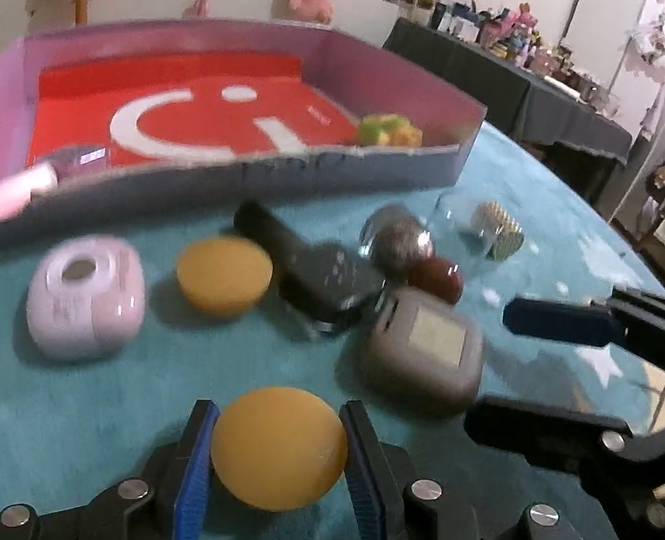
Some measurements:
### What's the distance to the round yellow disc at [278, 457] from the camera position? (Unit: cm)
Somewhere near 9.3 centimeters.

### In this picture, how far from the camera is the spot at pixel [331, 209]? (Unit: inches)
Its depth is about 9.0 inches.

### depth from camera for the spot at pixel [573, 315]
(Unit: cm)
The spot at pixel [573, 315] sits about 15.6 centimeters away.

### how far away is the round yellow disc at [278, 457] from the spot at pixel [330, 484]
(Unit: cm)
Roughly 1.6 centimeters in a straight line.

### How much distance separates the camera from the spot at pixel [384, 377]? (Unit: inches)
The camera is 5.5 inches from the spot at pixel [384, 377].

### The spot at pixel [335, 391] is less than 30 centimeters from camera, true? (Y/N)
Y

